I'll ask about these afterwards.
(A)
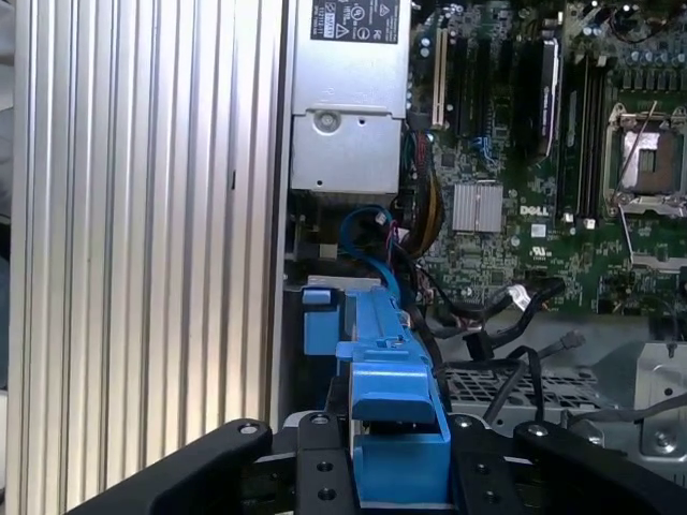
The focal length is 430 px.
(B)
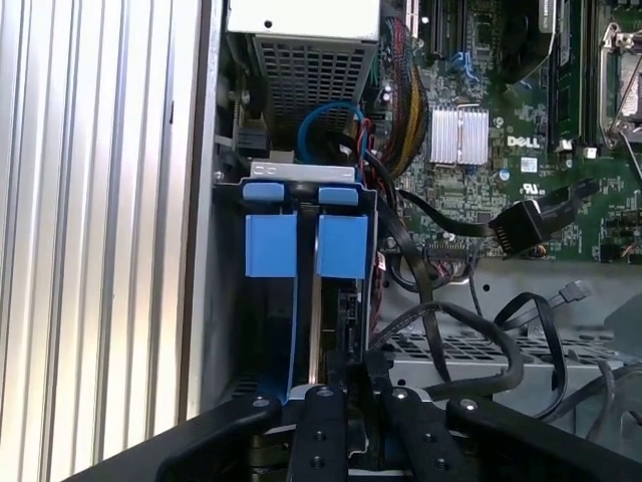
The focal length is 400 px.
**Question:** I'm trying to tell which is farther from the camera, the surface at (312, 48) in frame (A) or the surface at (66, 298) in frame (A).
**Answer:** The surface at (66, 298) in frame (A)

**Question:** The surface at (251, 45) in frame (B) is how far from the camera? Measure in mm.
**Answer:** ~169 millimetres

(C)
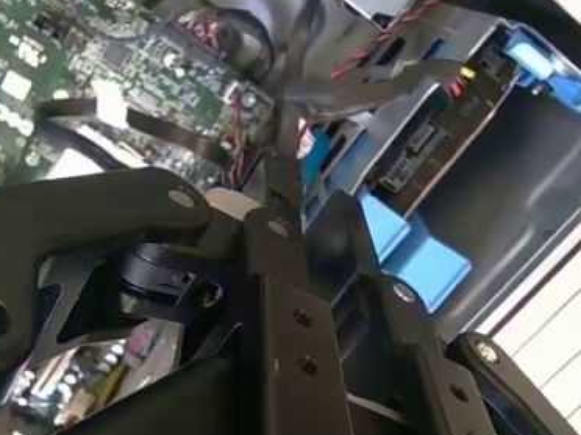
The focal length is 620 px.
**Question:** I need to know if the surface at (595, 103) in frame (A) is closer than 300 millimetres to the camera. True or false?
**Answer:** False

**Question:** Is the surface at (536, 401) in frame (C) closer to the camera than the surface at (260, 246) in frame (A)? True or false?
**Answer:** True

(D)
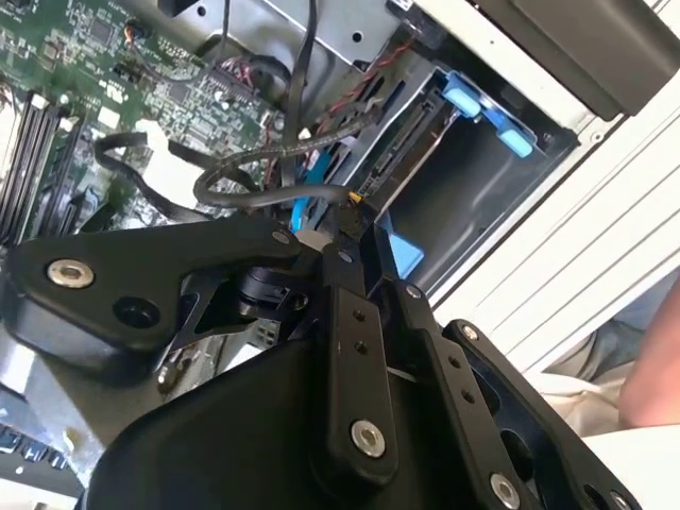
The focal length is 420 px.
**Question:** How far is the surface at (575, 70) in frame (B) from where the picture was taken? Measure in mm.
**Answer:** ~287 millimetres

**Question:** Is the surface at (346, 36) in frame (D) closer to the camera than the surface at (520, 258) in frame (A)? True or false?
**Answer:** True

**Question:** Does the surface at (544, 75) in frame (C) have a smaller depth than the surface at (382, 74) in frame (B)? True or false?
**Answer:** True

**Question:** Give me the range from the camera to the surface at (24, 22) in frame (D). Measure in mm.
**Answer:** ~275 millimetres

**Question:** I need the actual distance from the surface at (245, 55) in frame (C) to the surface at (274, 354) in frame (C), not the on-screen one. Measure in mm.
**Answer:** ~279 millimetres

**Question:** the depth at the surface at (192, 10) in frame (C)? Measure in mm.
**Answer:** ~329 millimetres

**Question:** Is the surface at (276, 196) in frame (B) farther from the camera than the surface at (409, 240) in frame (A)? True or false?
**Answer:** False

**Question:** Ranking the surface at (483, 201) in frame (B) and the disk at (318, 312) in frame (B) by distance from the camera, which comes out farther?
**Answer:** The surface at (483, 201) in frame (B)

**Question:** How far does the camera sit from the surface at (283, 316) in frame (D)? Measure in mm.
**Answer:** ~112 millimetres

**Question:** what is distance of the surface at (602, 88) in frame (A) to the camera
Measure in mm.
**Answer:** ~374 millimetres

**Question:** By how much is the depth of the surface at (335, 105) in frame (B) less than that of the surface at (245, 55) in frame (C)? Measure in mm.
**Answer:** 116 millimetres

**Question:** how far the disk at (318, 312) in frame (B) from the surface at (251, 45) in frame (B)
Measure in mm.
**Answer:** ~119 millimetres

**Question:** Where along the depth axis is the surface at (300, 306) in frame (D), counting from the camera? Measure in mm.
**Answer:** ~113 millimetres

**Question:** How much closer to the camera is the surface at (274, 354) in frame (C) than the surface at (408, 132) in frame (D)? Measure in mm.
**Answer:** 107 millimetres

